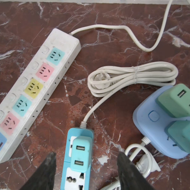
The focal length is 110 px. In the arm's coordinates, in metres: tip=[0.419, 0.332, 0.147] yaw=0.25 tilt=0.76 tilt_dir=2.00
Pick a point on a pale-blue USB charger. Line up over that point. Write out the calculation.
Pale-blue USB charger: pixel (80, 154)
Going straight down, the gripper lands at: (91, 145)
Gap right in the picture ≈ -0.015 m
Gap up in the picture ≈ -0.011 m
Picture right, in the arm's axes = (cos(yaw), sin(yaw)) = (cos(0.25), sin(0.25)) = (0.969, 0.247)
Picture up, in the arm's axes = (-sin(yaw), cos(yaw)) = (-0.247, 0.969)
Move = gap right · picture right + gap up · picture up = -0.015 · (0.969, 0.247) + (-0.011) · (-0.247, 0.969) = (-0.012, -0.014) m
Goal = tip + move = (0.419, 0.332) + (-0.012, -0.014) = (0.407, 0.318) m
Distance to move = √((-0.012)² + (-0.014)²) = 0.018 m
Lined up to begin with (within 0.02 m)? 0.018 < 0.02, so yes
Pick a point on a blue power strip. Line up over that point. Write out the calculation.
Blue power strip: pixel (80, 132)
Going straight down, the gripper lands at: (91, 145)
Gap right in the picture ≈ -0.025 m
Gap up in the picture ≈ 0.015 m
Picture right, in the arm's axes = (cos(yaw), sin(yaw)) = (cos(0.25), sin(0.25)) = (0.969, 0.247)
Picture up, in the arm's axes = (-sin(yaw), cos(yaw)) = (-0.247, 0.969)
Move = gap right · picture right + gap up · picture up = -0.025 · (0.969, 0.247) + 0.015 · (-0.247, 0.969) = (-0.028, 0.008) m
Goal = tip + move = (0.419, 0.332) + (-0.028, 0.008) = (0.391, 0.340) m
Distance to move = √((-0.028)² + 0.008²) = 0.029 m
Lined up to begin with (within 0.02 m)? 0.029 ≥ 0.02, so no
